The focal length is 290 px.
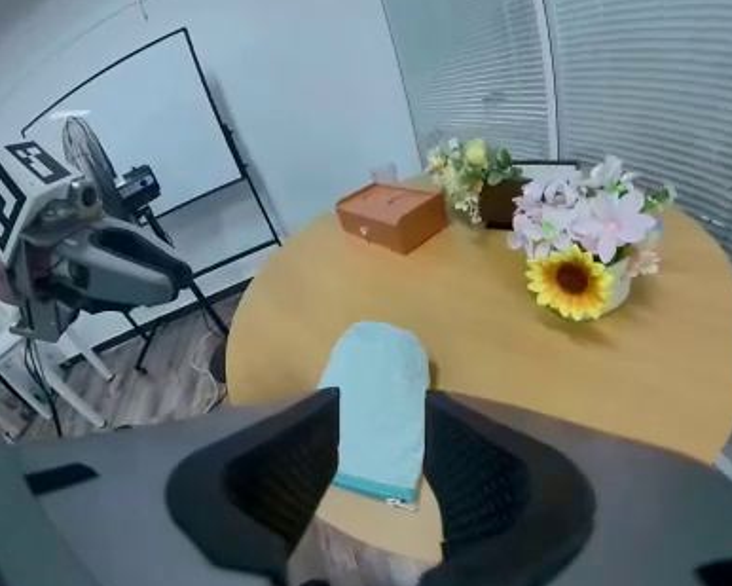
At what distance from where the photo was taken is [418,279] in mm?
515

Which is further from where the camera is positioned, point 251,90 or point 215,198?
point 215,198

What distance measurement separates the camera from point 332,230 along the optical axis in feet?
2.600

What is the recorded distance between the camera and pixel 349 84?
1548 millimetres

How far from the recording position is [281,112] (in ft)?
5.219

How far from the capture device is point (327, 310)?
20.61 inches

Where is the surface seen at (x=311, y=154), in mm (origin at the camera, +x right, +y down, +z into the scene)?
(-373, -915, 1767)

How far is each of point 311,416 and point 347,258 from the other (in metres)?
0.571

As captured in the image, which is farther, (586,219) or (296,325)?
(296,325)

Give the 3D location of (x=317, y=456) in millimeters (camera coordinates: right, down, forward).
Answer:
(-16, 54, 90)

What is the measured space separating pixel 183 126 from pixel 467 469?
192.0cm

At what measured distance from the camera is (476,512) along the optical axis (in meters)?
0.073

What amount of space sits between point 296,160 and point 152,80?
1007 mm

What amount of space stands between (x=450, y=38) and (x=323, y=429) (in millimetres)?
1448

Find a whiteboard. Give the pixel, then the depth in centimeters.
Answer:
[154, 126], 127.6 centimeters

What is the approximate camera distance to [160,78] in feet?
3.748

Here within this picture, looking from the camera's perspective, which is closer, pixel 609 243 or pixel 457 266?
pixel 609 243

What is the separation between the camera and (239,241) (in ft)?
6.321
